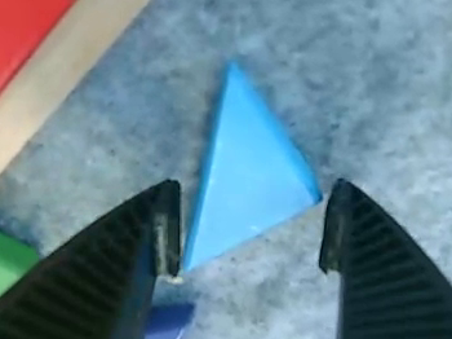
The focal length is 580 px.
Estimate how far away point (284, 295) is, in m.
0.137
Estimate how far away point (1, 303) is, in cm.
8.6
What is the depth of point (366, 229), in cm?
10.5
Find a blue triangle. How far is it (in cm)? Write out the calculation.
Position in the image: (260, 184)
Endpoints: (204, 165), (319, 193)
Apparent size = √((319 - 204)² + (193 - 165)²) = 118 px
Real size ≈ 2.4 cm
Distance from the camera = focal length · real size / apparent size = 580 · 2.4 / 118 = 11.8 cm
